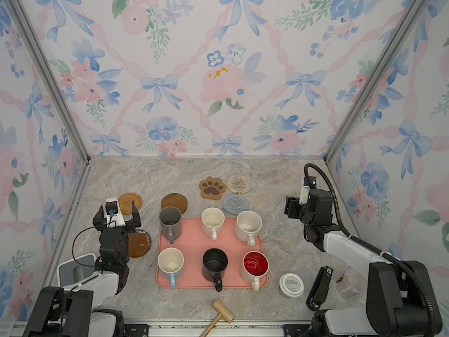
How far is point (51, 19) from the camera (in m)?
0.808
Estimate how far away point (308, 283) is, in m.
0.860
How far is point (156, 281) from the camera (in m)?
0.850
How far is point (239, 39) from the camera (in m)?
0.859
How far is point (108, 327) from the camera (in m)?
0.620
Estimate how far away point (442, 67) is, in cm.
70.9
